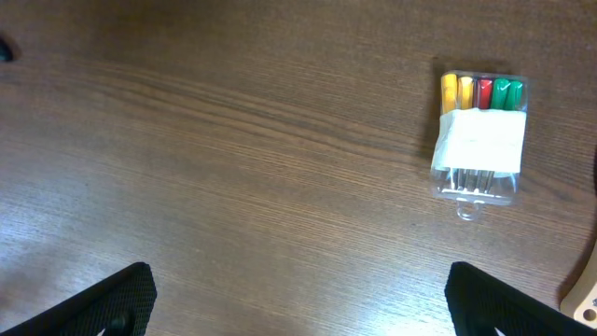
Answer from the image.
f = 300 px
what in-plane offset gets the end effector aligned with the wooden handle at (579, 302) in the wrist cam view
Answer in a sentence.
Pointing the fingers straight at the wooden handle at (579, 302) calls for a shift of 9.9 inches right and 5.9 inches down.
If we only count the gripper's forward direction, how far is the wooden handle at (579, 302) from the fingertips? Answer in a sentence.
The axial distance from the jaws to the wooden handle at (579, 302) is 4.8 inches.
